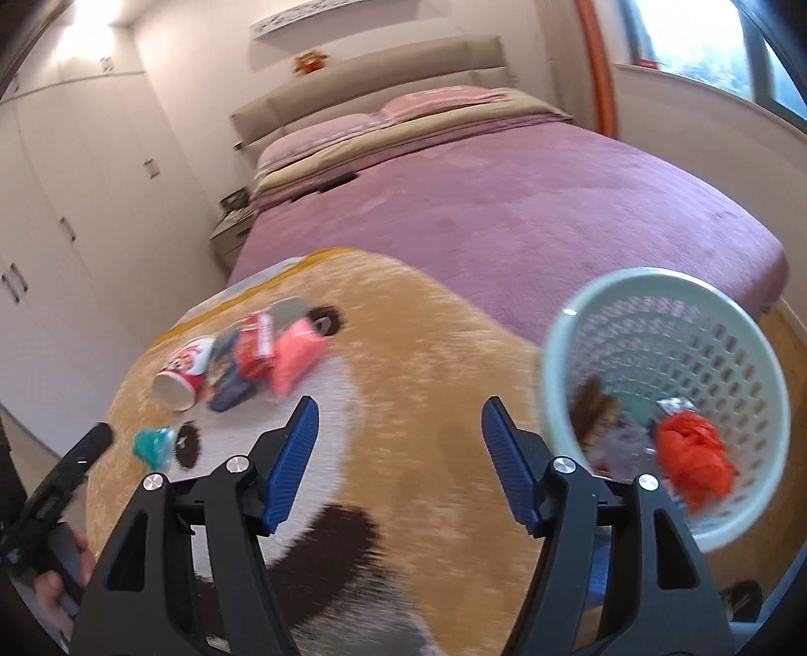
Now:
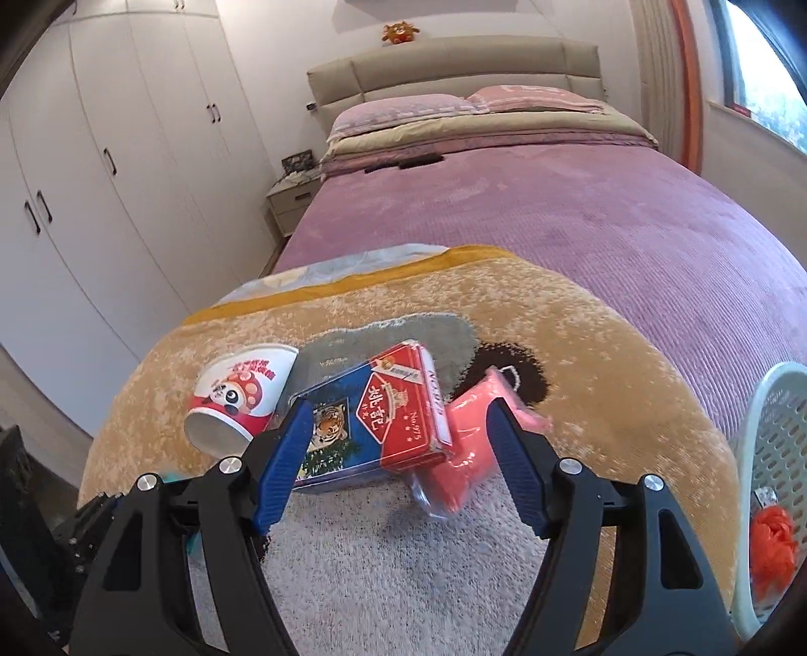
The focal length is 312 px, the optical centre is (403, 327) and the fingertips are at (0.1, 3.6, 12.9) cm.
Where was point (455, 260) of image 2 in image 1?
[310, 262]
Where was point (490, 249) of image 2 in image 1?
[333, 249]
